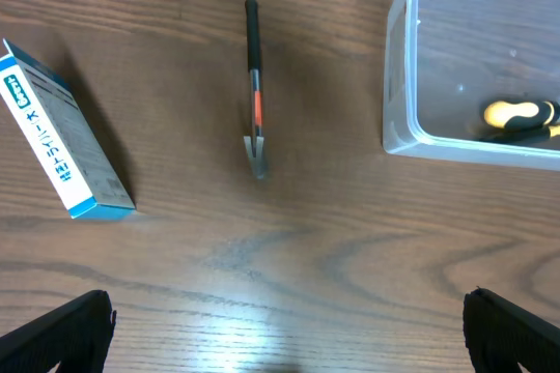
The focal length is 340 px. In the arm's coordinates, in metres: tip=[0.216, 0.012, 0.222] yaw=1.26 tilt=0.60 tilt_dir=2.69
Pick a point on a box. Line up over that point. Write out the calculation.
Box: at (34, 92)
Where the gripper would land: (273, 255)
Error right in the picture ≈ -0.184 m
Error up in the picture ≈ 0.123 m
Picture right, in the arm's axes = (cos(yaw), sin(yaw)) = (cos(1.26), sin(1.26)) = (0.306, 0.952)
Picture up, in the arm's axes = (-sin(yaw), cos(yaw)) = (-0.952, 0.306)
Move = error right × picture right + error up × picture up = -0.184 × (0.306, 0.952) + 0.123 × (-0.952, 0.306) = (-0.173, -0.138) m
Target = tip + move = (0.216, 0.012) + (-0.173, -0.138) = (0.043, -0.126) m
Length of the move = √((-0.173)² + (-0.138)²) = 0.221 m
Already lined up (within 0.02 m)? 0.221 ≥ 0.02, so no
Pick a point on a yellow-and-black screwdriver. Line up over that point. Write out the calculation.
Yellow-and-black screwdriver: at (523, 115)
Where the gripper would land: (273, 255)
Error right in the picture ≈ 0.252 m
Error up in the picture ≈ 0.145 m
Picture right, in the arm's axes = (cos(yaw), sin(yaw)) = (cos(1.26), sin(1.26)) = (0.306, 0.952)
Picture up, in the arm's axes = (-sin(yaw), cos(yaw)) = (-0.952, 0.306)
Move = error right × picture right + error up × picture up = 0.252 × (0.306, 0.952) + 0.145 × (-0.952, 0.306) = (-0.061, 0.284) m
Target = tip + move = (0.216, 0.012) + (-0.061, 0.284) = (0.155, 0.296) m
Length of the move = √((-0.061)² + 0.284²) = 0.290 m
Already lined up (within 0.02 m)? 0.290 ≥ 0.02, so no
